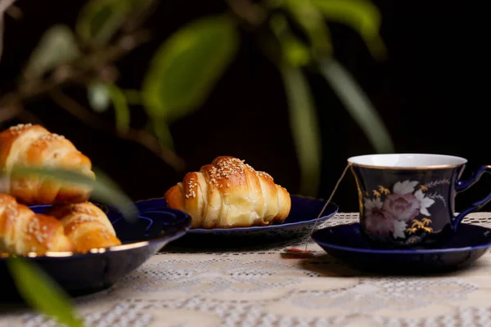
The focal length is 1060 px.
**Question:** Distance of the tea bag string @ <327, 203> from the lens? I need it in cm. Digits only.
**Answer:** 82.8

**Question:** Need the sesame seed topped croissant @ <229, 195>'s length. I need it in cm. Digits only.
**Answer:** 9.7

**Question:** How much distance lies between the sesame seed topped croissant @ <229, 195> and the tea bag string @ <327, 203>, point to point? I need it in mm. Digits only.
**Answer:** 77

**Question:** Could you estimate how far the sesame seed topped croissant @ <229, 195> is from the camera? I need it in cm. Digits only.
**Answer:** 81.8

